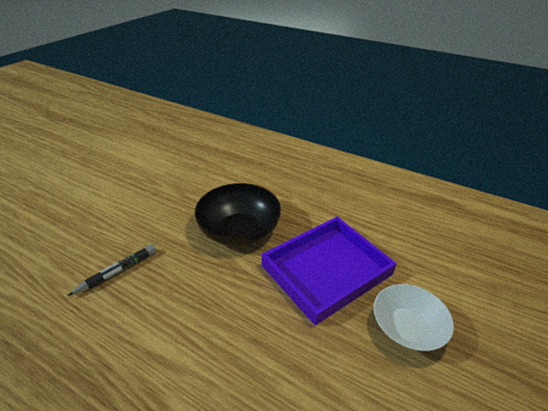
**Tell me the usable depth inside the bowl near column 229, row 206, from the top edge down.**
3.9 cm

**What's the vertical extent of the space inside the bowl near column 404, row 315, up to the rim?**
2.0 cm

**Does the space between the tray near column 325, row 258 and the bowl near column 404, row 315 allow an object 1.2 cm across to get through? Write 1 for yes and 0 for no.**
1

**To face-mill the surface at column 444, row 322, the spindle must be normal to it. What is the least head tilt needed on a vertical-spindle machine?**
43°

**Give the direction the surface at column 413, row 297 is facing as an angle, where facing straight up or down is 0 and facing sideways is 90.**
42°

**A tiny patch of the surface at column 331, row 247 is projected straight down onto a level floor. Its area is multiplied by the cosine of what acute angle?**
0°

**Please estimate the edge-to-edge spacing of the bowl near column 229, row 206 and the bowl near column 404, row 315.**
17.6 cm

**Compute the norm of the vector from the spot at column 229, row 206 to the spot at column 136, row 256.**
17.1 cm

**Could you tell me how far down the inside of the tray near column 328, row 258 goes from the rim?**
1.8 cm

